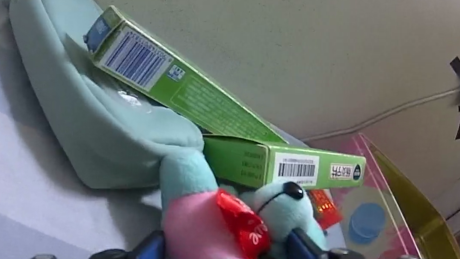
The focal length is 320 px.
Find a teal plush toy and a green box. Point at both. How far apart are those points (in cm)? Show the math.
Teal plush toy: at (213, 235), depth ~ 13.0 cm
Green box: at (123, 49), depth ~ 14.7 cm
Gap in the image plane ~ 10.1 cm
Depth gap = 14.7 - 13.0 = 1.7 cm
Straight-line distance = sqrt(gap in the image plane**2 + depth gap**2) = sqrt(10.1**2 + 1.7**2) = 10.2 cm
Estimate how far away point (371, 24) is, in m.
0.30
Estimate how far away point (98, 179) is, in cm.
15.2
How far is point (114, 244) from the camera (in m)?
0.15
